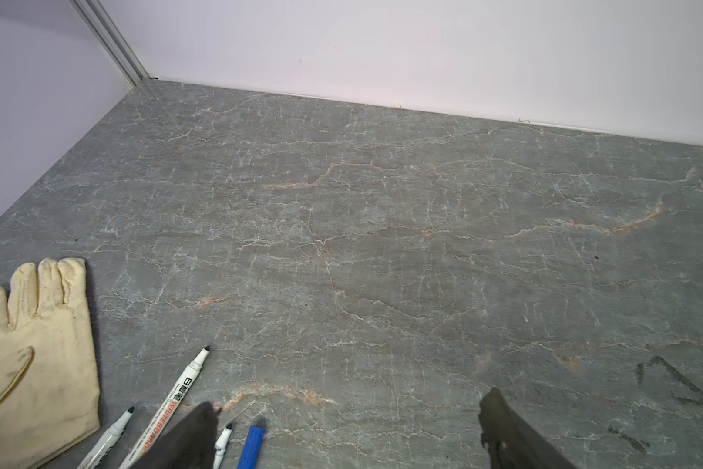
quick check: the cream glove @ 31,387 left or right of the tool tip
left
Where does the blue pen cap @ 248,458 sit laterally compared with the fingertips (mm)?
86 millimeters to the left
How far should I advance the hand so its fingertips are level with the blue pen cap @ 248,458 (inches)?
3.5 inches
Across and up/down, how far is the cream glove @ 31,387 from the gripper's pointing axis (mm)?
337 millimeters to the left, 172 millimeters down
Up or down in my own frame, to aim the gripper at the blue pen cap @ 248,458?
down
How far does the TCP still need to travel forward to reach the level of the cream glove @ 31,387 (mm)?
158 millimeters
